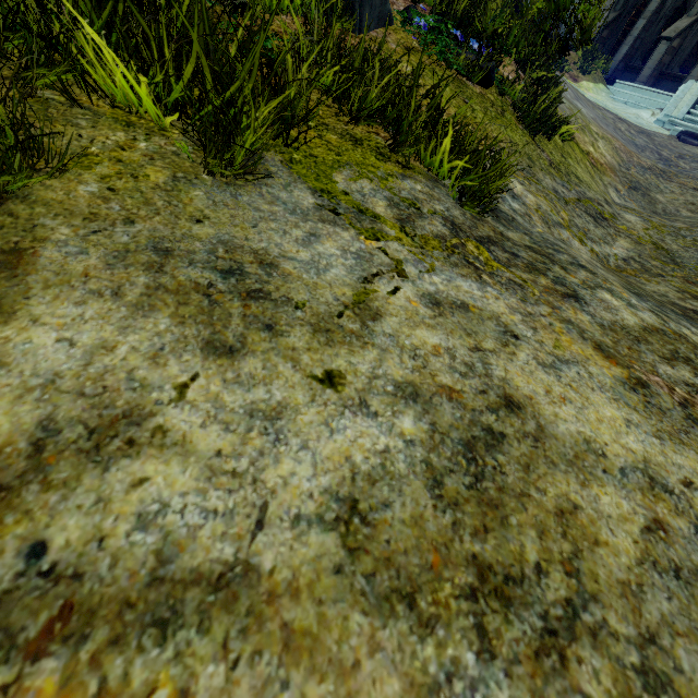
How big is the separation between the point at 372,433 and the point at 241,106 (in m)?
1.12

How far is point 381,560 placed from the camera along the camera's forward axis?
0.51 m

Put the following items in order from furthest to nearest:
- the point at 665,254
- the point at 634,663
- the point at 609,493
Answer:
the point at 665,254 > the point at 609,493 > the point at 634,663

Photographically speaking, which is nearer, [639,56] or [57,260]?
[57,260]

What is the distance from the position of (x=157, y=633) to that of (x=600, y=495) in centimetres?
77

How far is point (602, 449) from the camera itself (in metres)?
0.77

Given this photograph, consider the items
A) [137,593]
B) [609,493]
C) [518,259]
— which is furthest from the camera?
[518,259]

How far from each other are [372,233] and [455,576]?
1.02 meters

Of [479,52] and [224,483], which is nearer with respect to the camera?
[224,483]

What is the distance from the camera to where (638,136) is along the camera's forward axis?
347 inches

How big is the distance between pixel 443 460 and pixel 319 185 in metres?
1.11

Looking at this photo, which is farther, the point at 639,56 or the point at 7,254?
the point at 639,56

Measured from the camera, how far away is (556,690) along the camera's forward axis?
1.47 feet

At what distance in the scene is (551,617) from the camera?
0.51m

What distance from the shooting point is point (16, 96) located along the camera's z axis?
1.10m

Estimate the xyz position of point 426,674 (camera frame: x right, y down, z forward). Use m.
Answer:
(0.10, 0.40, 0.43)

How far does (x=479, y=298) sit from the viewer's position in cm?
113

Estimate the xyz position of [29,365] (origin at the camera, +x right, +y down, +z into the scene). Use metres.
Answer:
(-0.53, 0.03, 0.58)

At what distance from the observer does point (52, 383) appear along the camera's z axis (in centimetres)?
57

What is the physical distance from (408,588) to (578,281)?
1.61 meters

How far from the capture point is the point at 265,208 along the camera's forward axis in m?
1.12

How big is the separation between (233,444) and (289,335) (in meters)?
0.28

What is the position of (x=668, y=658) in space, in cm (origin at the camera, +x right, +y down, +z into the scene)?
(46, 45, 51)
